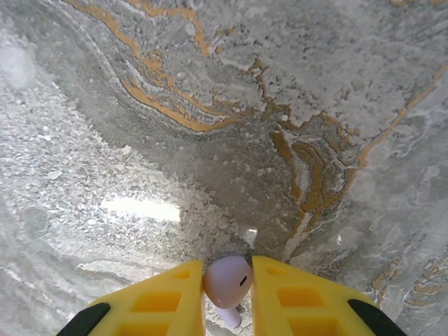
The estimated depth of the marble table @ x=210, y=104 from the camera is 0.08 metres.
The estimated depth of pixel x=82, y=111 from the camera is 0.08 metres.
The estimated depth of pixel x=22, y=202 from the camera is 0.10 metres.
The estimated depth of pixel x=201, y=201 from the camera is 0.09 metres.
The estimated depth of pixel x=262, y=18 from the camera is 0.07 metres.
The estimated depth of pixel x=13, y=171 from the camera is 0.09 metres.
